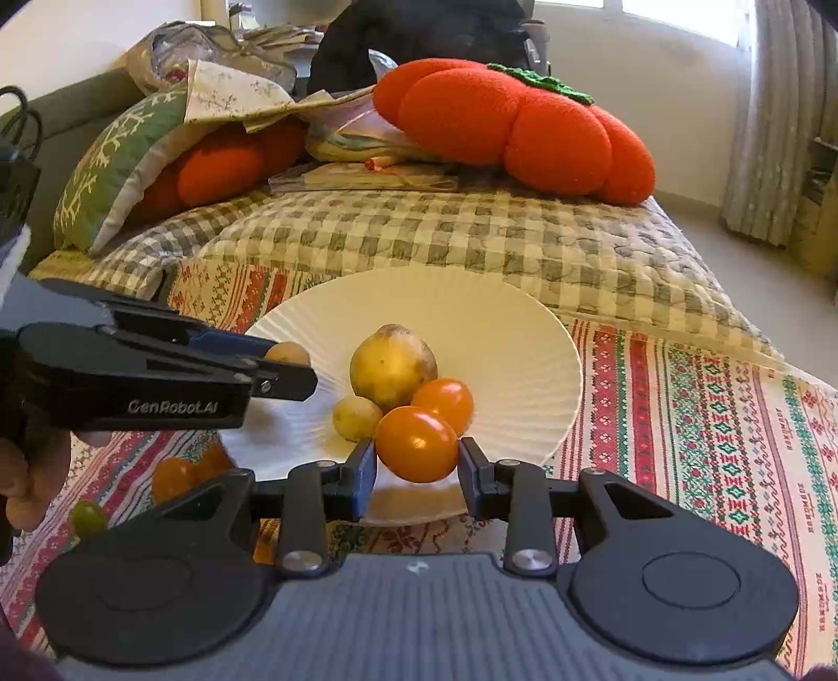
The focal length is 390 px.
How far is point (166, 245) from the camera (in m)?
0.39
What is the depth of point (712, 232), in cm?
149.0
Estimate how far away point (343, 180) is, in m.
0.45
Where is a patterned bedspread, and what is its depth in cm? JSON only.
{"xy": [708, 420], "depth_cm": 21.8}
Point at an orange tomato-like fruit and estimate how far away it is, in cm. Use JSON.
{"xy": [416, 444], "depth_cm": 13.4}
